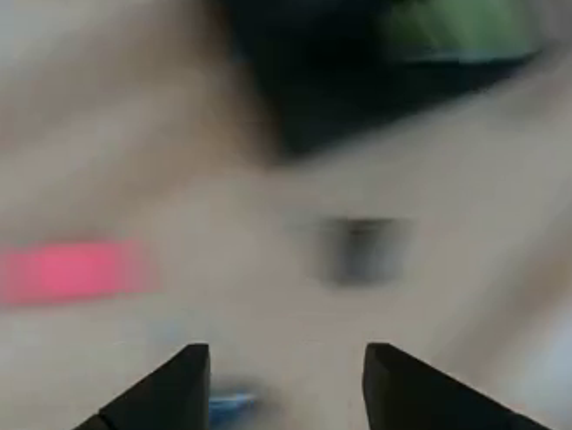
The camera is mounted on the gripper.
A lid slides in horizontally and hides the clip only after hiding the eraser. From which side of the image does it enter: right or left?
[A] right [B] left
Answer: B
In a mirrored copy of this image, which would be further right, the eraser or the clip?
[A] the clip [B] the eraser
Answer: B
